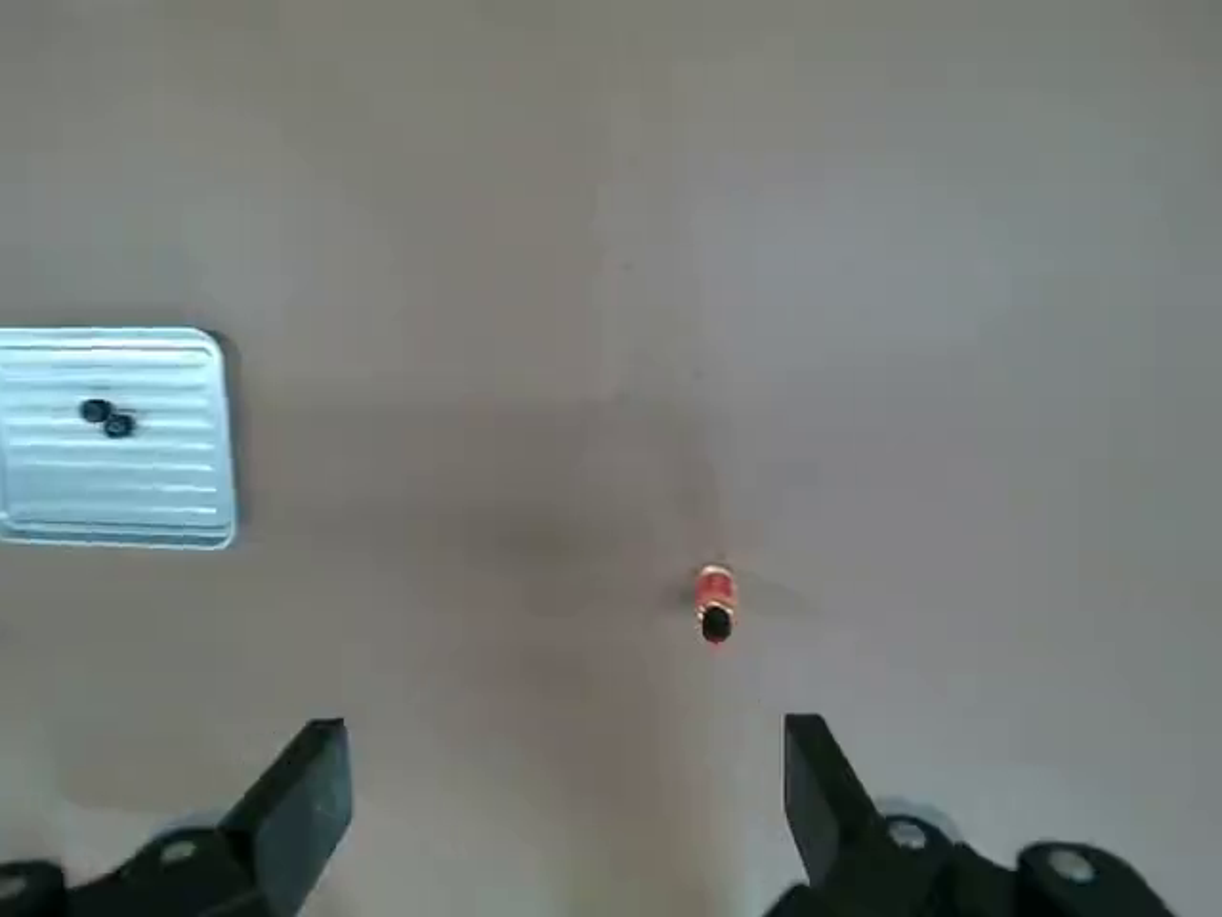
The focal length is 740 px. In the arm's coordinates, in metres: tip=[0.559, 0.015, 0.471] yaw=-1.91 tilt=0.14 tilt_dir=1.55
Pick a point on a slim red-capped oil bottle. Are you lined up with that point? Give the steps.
Slim red-capped oil bottle: at (716, 604)
Going straight down, the gripper lands at: (677, 438)
Gap right in the picture ≈ 0.033 m
Gap up in the picture ≈ -0.121 m
Picture right, in the arm's axes = (cos(yaw), sin(yaw)) = (cos(-1.91), sin(-1.91)) = (-0.333, -0.943)
Picture up, in the arm's axes = (-sin(yaw), cos(yaw)) = (0.943, -0.333)
Move = gap right × picture right + gap up × picture up = 0.033 × (-0.333, -0.943) + (-0.121) × (0.943, -0.333) = (-0.125, 0.009) m
New position = tip + move = (0.559, 0.015) + (-0.125, 0.009) = (0.434, 0.024) m
Length of the move = √((-0.125)² + 0.009²) = 0.125 m
Lined up (within 0.02 m)? 0.125 ≥ 0.02, so no
